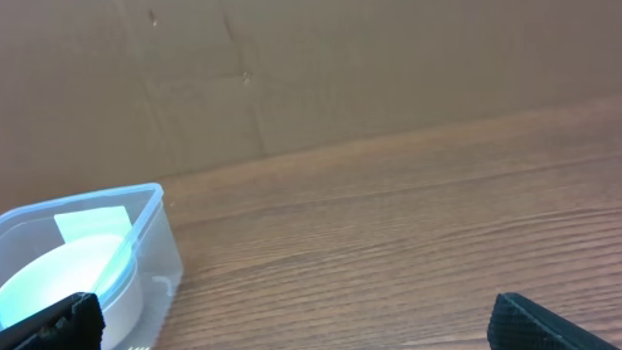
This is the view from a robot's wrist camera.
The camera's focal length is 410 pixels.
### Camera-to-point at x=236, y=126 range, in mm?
Somewhere near 620 mm.

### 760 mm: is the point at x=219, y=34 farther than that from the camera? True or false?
false

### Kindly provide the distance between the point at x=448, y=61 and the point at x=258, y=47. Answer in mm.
That's roughly 266 mm.

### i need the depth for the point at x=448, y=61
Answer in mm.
That's 575 mm.

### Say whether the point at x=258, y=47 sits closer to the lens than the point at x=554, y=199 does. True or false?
false

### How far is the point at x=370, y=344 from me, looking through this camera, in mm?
Depth: 305 mm.

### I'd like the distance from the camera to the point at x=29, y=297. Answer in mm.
About 348 mm from the camera.

